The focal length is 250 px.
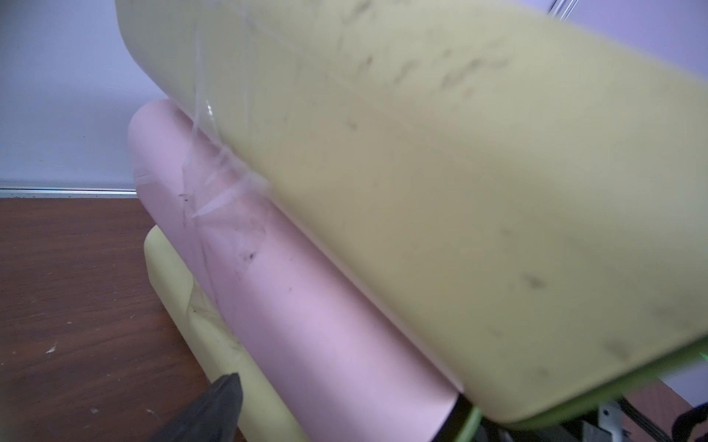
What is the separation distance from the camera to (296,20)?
63mm

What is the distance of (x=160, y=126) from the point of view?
0.357 ft

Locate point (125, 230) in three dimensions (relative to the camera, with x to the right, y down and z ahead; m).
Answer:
(-0.231, -0.007, 0.249)

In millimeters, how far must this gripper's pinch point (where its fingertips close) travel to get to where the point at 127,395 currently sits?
167

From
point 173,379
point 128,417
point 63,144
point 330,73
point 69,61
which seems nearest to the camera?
point 330,73

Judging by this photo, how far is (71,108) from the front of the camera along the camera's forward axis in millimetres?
248

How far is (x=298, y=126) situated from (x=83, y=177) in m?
0.373

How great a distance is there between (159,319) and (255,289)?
0.172 m

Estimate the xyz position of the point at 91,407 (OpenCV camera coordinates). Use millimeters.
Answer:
(-160, 96, 150)

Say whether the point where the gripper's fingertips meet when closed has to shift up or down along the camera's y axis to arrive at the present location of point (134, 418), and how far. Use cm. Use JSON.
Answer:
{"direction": "down", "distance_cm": 5.4}

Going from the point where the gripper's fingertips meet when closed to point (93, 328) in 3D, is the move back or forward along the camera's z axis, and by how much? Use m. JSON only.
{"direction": "forward", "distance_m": 0.085}

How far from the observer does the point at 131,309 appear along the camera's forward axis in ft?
0.650

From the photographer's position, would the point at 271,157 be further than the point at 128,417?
No

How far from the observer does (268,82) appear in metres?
0.071

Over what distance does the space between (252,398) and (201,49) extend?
0.141m

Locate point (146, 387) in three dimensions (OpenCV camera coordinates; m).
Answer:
(-0.140, 0.094, 0.166)

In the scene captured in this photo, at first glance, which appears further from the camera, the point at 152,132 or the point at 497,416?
the point at 152,132

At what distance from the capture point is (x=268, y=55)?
0.225ft

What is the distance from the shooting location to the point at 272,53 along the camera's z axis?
68mm

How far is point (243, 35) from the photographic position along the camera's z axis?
0.071 m

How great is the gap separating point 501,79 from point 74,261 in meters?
0.314

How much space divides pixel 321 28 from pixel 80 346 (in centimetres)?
24.1

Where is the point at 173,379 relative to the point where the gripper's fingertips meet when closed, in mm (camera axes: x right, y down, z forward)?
(-127, 43, 79)

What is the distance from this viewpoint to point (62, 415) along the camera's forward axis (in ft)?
0.468

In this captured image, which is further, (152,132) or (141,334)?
(141,334)

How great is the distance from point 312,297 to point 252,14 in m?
0.080

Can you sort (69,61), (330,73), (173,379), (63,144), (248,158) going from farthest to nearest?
(63,144) → (69,61) → (173,379) → (248,158) → (330,73)
